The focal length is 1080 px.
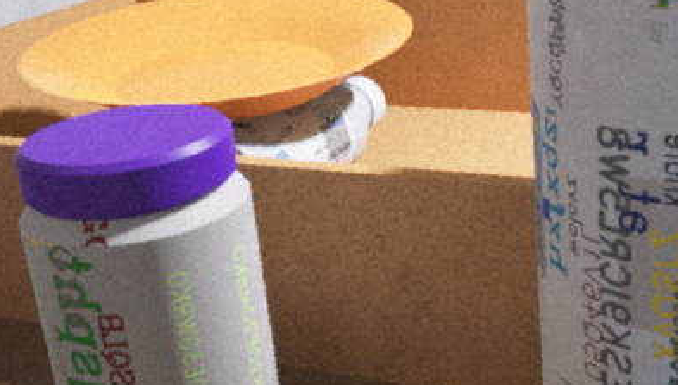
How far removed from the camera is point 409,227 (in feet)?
1.103

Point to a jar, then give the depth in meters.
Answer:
[152,297], 0.279 meters

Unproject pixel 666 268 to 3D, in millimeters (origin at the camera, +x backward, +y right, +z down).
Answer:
(-217, 67, 16)

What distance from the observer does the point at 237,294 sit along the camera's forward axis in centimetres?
29.3

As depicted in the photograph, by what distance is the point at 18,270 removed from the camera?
430 millimetres

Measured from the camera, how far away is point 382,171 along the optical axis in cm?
33.7

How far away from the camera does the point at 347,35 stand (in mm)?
563

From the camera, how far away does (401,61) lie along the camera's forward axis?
65.0 centimetres

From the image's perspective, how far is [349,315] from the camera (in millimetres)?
360

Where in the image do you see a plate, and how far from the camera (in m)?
(218,50), 0.579 m

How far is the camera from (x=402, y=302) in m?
0.348
